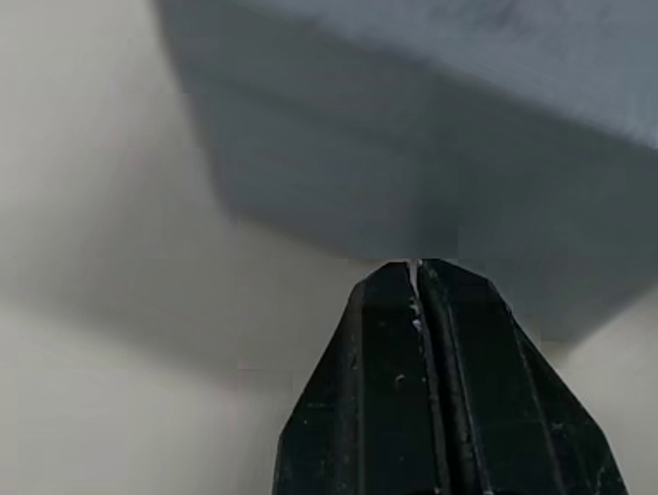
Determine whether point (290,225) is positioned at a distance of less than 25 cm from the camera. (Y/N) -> Y
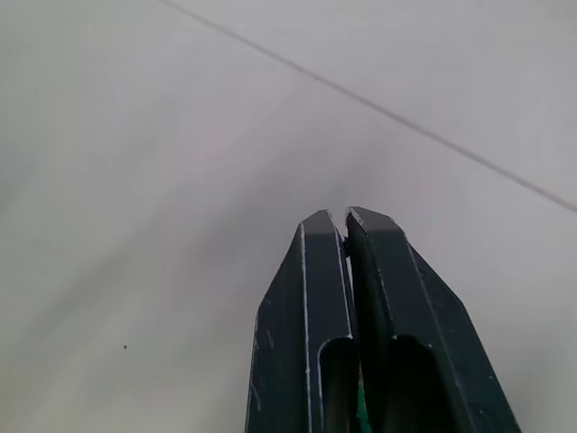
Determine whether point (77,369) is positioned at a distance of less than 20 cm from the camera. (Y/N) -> Y
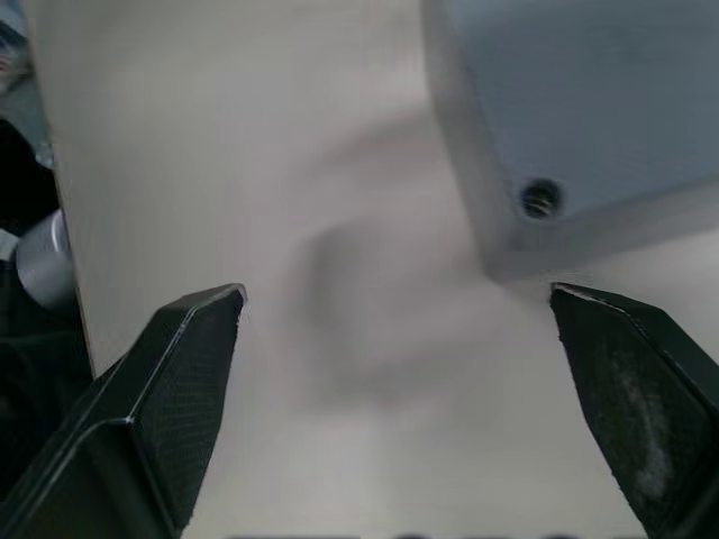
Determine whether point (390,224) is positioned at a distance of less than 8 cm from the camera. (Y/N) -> N
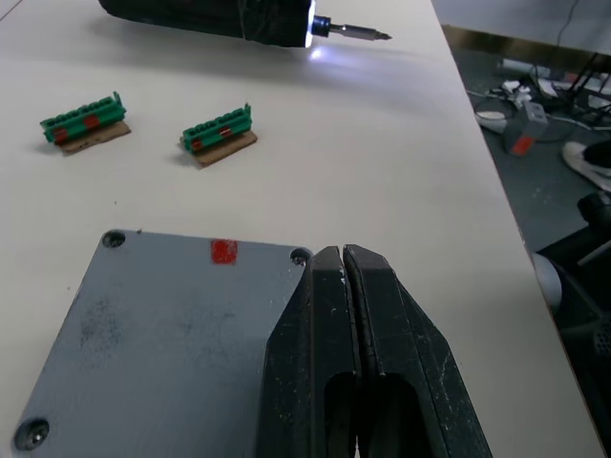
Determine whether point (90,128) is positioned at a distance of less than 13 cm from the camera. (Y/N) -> N
